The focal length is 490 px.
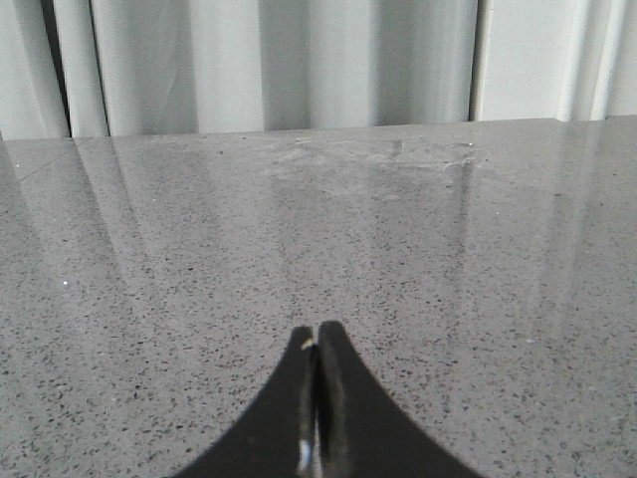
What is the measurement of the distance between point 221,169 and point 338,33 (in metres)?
0.27

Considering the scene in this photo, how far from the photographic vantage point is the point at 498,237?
37.3cm

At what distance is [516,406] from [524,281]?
11.5 centimetres

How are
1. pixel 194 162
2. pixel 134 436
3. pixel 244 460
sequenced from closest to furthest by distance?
pixel 244 460
pixel 134 436
pixel 194 162

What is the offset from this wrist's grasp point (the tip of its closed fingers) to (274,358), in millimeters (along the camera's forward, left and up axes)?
(138, 24, -36)

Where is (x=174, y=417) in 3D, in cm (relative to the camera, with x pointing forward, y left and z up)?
(22.1, 6.3, -8.5)

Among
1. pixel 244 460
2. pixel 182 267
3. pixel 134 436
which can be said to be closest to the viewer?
pixel 244 460

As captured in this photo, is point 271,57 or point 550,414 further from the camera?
point 271,57

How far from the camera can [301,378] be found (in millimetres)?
87

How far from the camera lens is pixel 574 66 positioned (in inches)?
26.08

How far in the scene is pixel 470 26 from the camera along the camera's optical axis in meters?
0.66

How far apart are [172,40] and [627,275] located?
2.004 ft

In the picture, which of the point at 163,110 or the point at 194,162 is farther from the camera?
the point at 163,110

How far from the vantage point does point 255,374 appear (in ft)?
0.80

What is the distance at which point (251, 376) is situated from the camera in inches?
9.55

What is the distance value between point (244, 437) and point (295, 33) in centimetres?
67.0

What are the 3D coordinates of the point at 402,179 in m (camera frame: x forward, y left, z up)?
(0.502, -0.089, 0.049)

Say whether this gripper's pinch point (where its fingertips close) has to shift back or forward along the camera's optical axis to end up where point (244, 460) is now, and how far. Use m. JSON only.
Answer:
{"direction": "back", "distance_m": 0.053}

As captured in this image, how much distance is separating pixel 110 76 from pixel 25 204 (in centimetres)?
28.4

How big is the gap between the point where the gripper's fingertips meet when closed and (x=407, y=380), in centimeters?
13.3

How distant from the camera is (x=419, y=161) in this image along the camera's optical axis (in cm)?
55.6

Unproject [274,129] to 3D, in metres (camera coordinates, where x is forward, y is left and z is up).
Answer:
(0.732, 0.061, 0.146)

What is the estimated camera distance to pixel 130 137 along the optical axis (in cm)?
71.8

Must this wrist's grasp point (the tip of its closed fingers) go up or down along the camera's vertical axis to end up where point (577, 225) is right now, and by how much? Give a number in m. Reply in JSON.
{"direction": "up", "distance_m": 0.033}

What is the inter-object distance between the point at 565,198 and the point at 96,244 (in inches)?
15.79

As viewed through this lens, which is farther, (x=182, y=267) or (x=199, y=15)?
(x=199, y=15)

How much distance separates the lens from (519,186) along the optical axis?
1.543 feet
